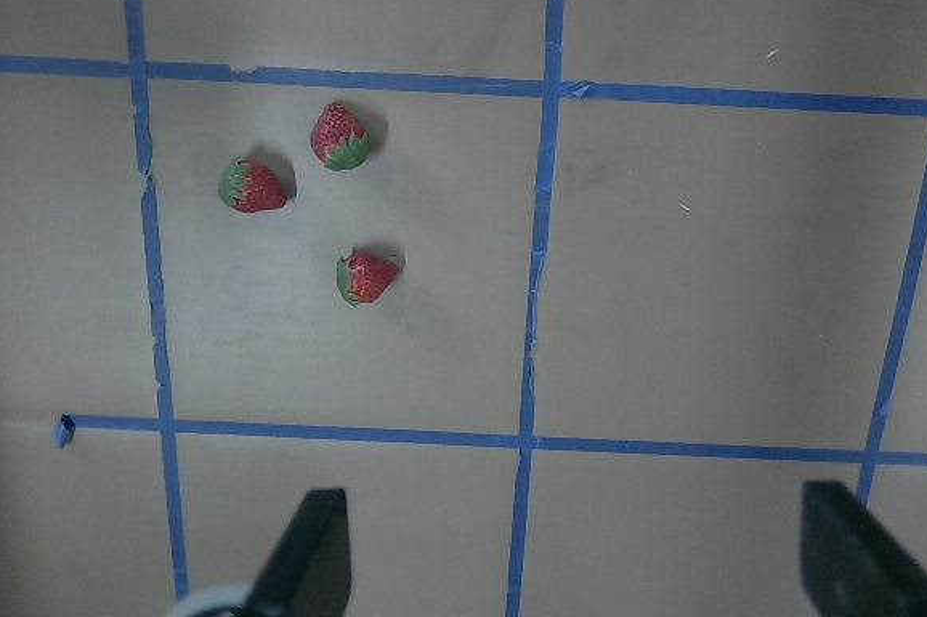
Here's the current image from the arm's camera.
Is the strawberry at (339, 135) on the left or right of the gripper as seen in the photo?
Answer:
Left.
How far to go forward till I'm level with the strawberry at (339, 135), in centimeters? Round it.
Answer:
About 27 cm.
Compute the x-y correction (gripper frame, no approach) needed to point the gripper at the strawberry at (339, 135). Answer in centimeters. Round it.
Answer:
11 cm to the left, 9 cm up.
